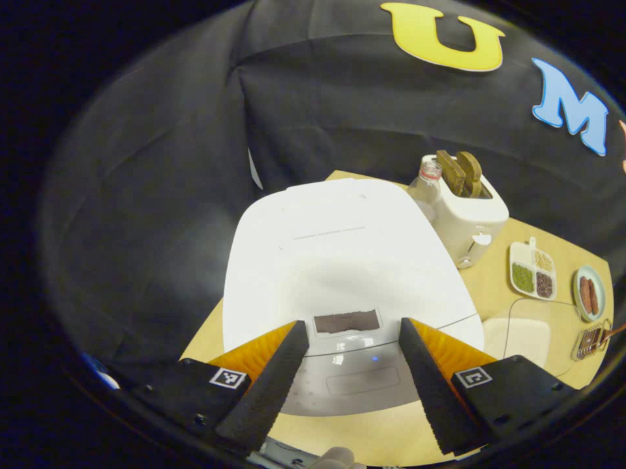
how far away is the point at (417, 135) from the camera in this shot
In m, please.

0.290 meters.

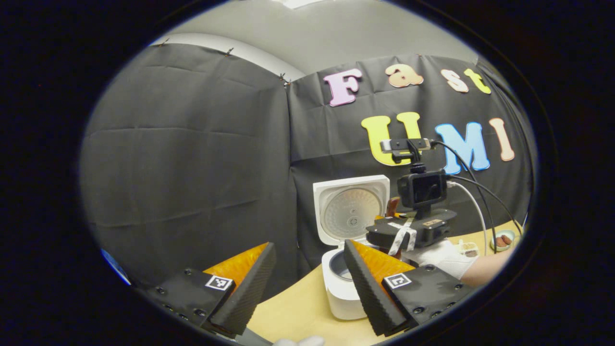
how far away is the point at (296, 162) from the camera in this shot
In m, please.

1.118 meters.

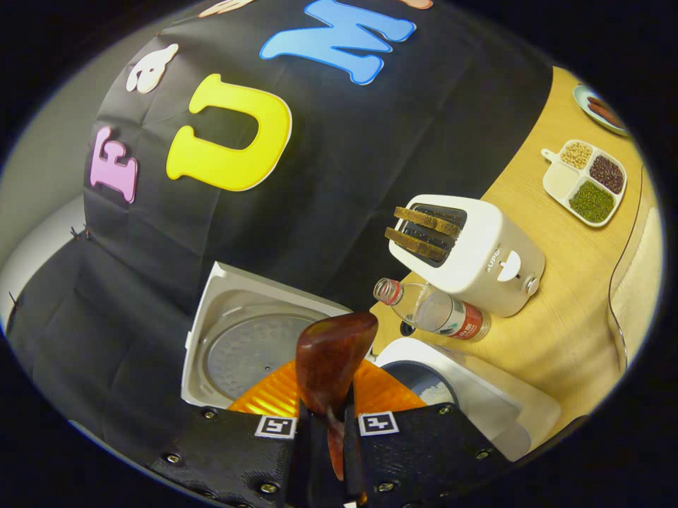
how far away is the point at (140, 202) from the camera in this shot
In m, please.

0.481 meters.

